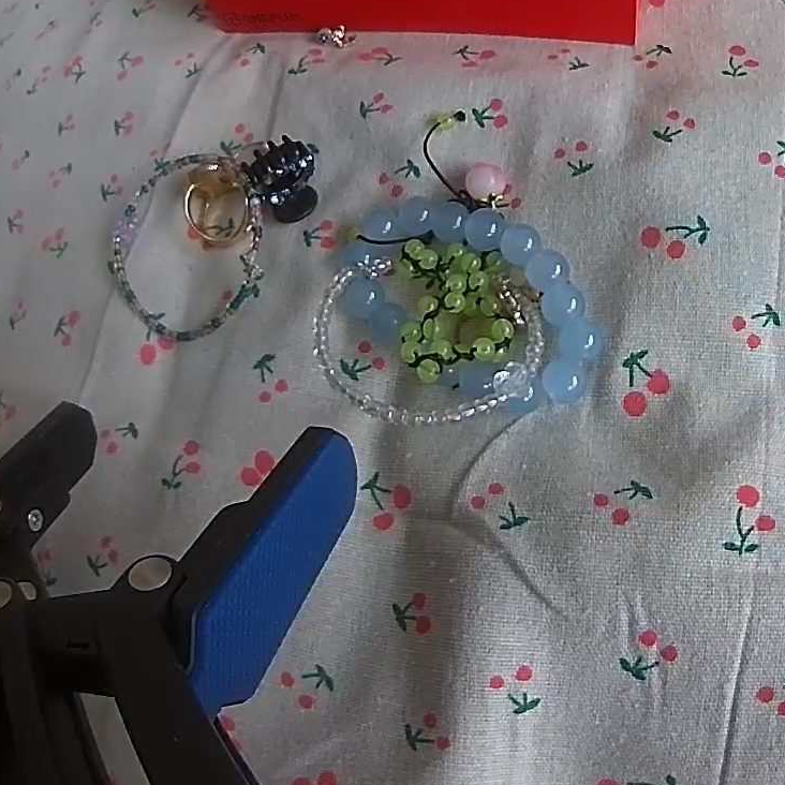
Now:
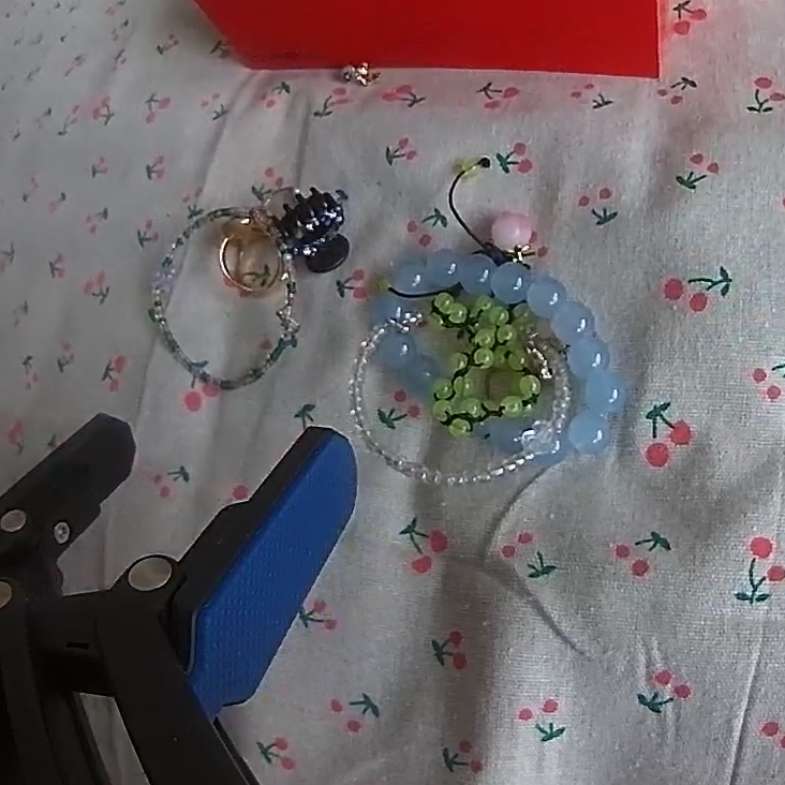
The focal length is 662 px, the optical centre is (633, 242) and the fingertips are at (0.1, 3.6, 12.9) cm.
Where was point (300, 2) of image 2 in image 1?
out of view
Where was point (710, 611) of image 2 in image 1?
[696, 563]
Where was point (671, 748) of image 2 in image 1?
[658, 719]
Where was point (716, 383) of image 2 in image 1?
[695, 330]
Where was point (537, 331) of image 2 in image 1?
[510, 278]
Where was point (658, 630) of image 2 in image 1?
[641, 584]
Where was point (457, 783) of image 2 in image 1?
[421, 763]
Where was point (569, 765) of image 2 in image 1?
[546, 742]
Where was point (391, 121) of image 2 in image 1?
[367, 79]
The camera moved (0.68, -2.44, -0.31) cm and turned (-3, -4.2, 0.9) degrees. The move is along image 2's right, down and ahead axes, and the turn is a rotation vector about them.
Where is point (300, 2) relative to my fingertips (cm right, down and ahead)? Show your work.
In image 1: out of view, so can't triangulate
Depth by eye ≈ 19.9 cm
Right of the camera ≈ -11.6 cm
Down from the camera ≈ -8.4 cm
From the fingertips = (right, down, depth) - fingertips = (-11.6, -8.4, 19.9) - (0.1, 3.6, 12.9) = (-11.7, -12.0, 7.0) cm
Between the fingers? no
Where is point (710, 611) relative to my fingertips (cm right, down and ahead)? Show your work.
In image 1: (696, 563)
Lens distortion: too large to triangulate
Depth by eye ≈ 14.4 cm
Right of the camera ≈ 1.9 cm
Down from the camera ≈ 9.1 cm
From the fingertips = (right, down, depth) - fingertips = (1.9, 9.1, 14.4) - (0.1, 3.6, 12.9) = (1.8, 5.5, 1.5) cm
Between the fingers? no
